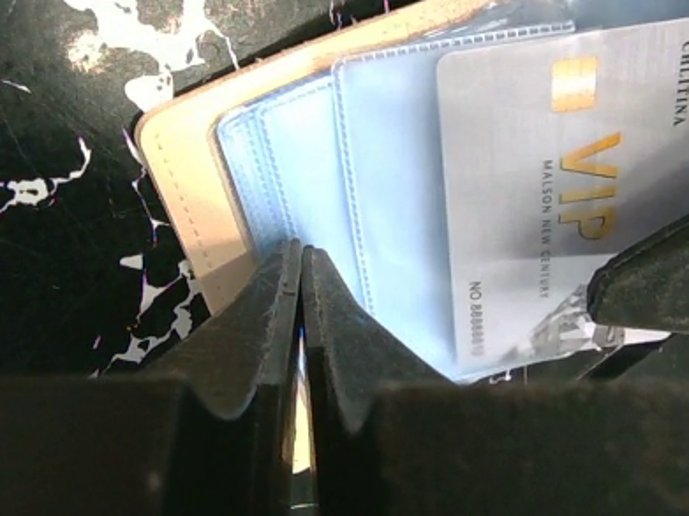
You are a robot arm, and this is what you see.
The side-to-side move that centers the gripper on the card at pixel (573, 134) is 2 inches right.
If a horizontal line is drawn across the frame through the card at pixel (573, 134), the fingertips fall below it.
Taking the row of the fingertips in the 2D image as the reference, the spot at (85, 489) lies below it.
